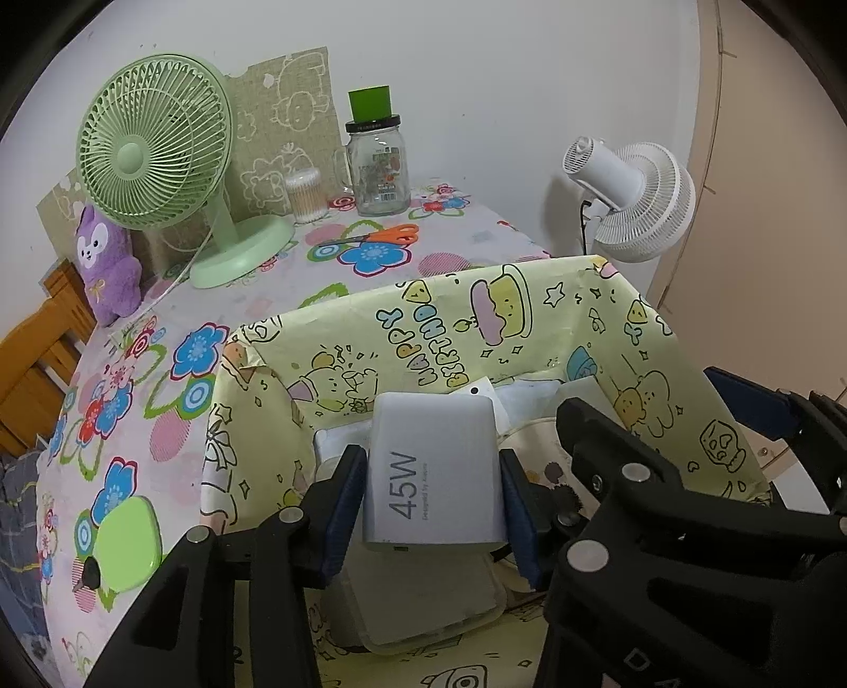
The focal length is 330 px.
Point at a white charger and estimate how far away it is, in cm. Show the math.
Location: (433, 462)
Edge pixels: (368, 470), (500, 473)
Size in pixels = √((500 - 368)² + (473 - 470)²) = 132 px
Physical size ≈ 4.3 cm
Depth = focal length · physical size / size in pixels = 330 · 4.3 / 132 = 10.8 cm
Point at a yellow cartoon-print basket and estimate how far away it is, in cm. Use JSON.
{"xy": [304, 371], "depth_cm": 15.1}
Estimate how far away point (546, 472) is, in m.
0.13
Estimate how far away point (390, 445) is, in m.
0.11
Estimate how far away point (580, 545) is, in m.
0.05
